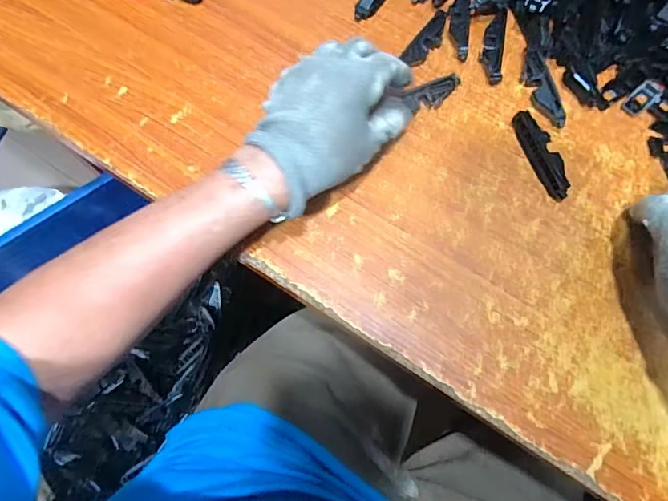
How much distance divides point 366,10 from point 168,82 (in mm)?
197

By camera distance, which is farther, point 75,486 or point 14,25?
point 75,486

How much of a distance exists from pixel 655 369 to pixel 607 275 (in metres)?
0.075

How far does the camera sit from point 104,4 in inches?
16.70

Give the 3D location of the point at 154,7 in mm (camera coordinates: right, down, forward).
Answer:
(-172, -233, 421)

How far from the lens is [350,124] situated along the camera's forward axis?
12.13 inches

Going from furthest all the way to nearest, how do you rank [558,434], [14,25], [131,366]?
[131,366] > [14,25] > [558,434]

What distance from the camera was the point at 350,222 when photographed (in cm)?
36.7

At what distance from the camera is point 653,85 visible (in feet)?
1.311

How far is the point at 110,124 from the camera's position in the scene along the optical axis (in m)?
0.387

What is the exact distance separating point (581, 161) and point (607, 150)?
0.027 m

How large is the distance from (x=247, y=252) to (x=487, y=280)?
18.9 centimetres

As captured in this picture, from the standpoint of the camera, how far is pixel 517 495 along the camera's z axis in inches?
17.60

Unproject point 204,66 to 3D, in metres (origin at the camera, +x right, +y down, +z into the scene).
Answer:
(-0.118, -0.168, 0.405)

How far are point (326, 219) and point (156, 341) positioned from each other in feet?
1.481

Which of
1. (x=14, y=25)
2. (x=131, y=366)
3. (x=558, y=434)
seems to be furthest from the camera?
(x=131, y=366)

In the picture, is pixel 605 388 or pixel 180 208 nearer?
pixel 180 208

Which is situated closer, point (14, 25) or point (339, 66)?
point (339, 66)

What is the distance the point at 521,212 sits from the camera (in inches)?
14.65

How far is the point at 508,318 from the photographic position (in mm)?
347

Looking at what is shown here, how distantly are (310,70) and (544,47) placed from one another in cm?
23.3

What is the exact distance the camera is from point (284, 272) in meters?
0.354

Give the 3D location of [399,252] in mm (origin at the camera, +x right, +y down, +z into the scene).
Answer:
(52, 1, 360)
